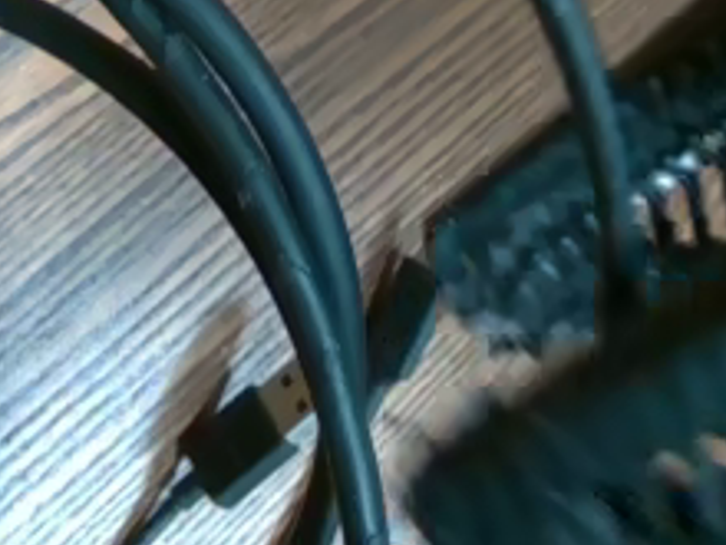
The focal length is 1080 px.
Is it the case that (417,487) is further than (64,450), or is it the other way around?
(64,450)

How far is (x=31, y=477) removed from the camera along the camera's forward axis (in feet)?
0.613

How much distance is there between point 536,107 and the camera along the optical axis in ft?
0.785

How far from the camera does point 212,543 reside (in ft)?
0.703

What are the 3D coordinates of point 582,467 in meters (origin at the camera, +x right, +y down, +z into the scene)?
(0.018, 0.016, 0.086)

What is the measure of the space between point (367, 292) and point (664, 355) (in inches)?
5.69

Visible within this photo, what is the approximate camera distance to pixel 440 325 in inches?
9.36

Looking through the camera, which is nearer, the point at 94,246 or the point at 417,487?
the point at 417,487

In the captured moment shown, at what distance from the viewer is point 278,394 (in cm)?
20.1

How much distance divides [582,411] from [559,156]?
49 millimetres

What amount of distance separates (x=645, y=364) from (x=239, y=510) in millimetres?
149

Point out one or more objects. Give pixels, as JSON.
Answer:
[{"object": "cable strand", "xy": [285, 213]}]

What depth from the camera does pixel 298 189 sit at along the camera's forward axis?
8.3cm

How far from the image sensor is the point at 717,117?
12.2 centimetres

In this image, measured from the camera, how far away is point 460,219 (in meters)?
0.132

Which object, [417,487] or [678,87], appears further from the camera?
[678,87]

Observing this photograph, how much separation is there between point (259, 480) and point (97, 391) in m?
0.035

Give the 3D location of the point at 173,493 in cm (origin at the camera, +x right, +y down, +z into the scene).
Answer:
(-3.6, 4.2, 20.6)
